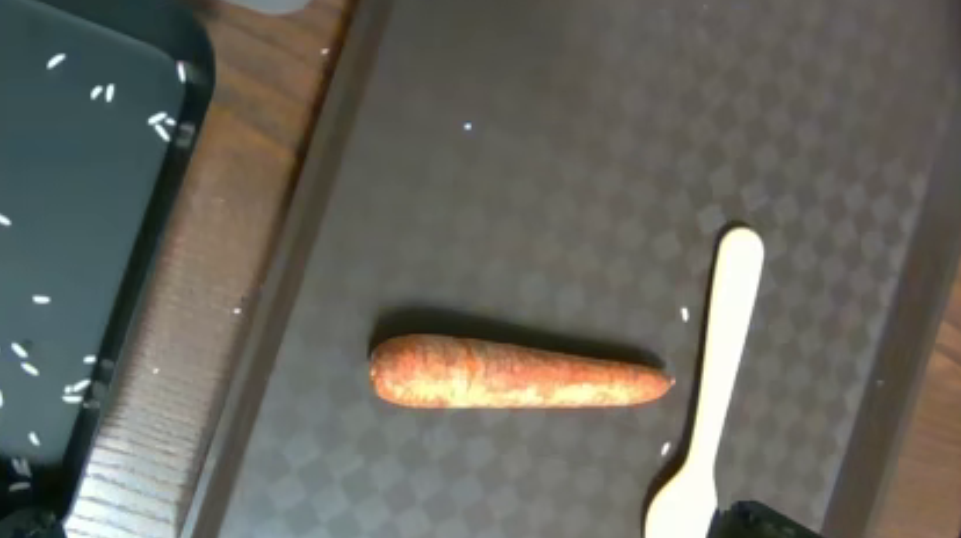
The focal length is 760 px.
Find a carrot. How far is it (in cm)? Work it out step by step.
Position in the image: (432, 372)
Endpoints: (521, 346), (521, 406)
Span in pixels = 406 - 346 = 60 px
Physical span ≈ 2.4 cm
Depth = focal length × physical span / span in pixels = 760 × 2.4 / 60 = 30.4 cm
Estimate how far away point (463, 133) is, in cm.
30.2
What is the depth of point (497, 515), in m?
0.316
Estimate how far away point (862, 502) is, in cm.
36.0
